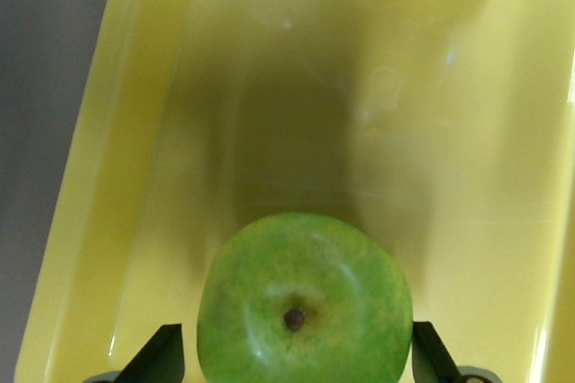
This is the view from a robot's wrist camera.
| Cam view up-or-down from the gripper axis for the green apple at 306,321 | Up. |
